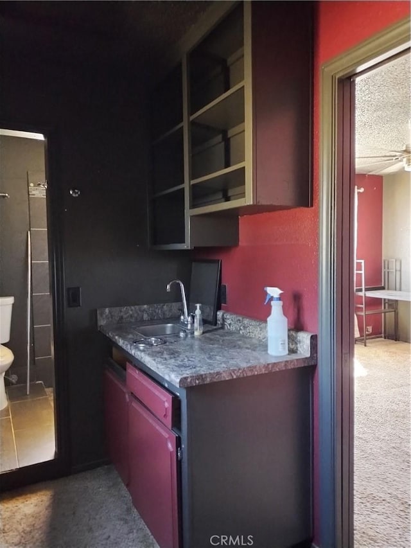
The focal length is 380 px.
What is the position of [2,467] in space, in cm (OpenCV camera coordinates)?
(-121, 115, 228)

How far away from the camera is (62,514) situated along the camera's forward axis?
1902 millimetres

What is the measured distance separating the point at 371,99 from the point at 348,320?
1979 millimetres

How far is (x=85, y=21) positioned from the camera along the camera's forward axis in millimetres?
1726

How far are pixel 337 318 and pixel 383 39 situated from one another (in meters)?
0.98

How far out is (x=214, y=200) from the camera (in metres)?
2.00

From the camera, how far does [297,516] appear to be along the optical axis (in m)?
1.61

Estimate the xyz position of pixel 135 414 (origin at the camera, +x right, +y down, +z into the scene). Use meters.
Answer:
(-0.32, 0.65, 1.77)

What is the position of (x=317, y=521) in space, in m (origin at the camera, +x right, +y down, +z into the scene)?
(0.48, 1.05, 1.62)

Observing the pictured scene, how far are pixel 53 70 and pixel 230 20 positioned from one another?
1.12m

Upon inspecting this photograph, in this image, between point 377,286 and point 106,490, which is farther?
point 377,286

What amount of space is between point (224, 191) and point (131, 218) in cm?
70

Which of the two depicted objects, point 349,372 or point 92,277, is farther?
point 92,277

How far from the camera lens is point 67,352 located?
2240 millimetres

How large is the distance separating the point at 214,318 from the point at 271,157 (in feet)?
3.46

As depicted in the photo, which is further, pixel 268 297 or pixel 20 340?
pixel 20 340

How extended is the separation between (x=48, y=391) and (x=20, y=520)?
69.6 inches

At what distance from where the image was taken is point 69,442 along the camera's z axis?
2.24 metres

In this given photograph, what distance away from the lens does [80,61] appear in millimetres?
2102

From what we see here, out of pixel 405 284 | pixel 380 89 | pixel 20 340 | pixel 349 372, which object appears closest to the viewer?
pixel 349 372

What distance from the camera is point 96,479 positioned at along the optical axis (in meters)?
2.20

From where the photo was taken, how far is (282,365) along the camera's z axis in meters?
1.54

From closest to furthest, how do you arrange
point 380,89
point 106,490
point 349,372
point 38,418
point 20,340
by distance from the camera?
1. point 349,372
2. point 106,490
3. point 380,89
4. point 38,418
5. point 20,340
